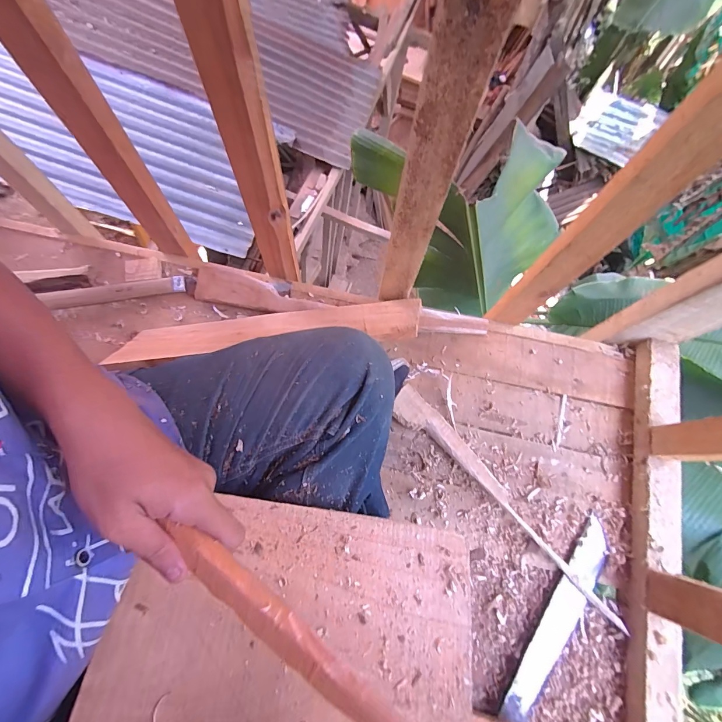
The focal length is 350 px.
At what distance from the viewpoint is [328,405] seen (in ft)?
1.187

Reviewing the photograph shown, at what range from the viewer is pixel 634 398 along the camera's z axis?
571 mm

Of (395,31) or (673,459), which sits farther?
(395,31)

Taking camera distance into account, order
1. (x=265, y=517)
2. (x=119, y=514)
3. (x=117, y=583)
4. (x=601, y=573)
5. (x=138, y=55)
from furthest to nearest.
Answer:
(x=138, y=55) > (x=601, y=573) > (x=265, y=517) > (x=117, y=583) > (x=119, y=514)

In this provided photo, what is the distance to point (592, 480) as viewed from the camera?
54.7 centimetres

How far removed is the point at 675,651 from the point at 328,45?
273.7 centimetres

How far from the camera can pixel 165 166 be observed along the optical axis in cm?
159.6

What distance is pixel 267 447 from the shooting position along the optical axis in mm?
364

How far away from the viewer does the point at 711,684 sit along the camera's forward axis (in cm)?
142.4

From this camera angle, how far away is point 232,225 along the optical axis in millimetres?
1555

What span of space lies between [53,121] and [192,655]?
2125mm

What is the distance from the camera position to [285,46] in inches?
76.98

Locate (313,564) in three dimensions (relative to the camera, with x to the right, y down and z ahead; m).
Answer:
(-0.046, 0.196, 0.343)

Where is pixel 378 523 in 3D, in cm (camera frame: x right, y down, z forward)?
(1.9, 17.0, 37.1)

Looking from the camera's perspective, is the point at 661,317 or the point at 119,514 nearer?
the point at 119,514

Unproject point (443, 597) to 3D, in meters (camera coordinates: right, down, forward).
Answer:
(0.083, 0.238, 0.356)

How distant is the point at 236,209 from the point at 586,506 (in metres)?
1.664

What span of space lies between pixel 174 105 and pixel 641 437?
2290 millimetres

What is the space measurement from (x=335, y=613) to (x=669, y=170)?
1.624ft

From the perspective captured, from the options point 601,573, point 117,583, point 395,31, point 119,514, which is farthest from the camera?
point 395,31

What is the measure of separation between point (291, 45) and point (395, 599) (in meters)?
2.599

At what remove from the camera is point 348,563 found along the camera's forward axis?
350 mm
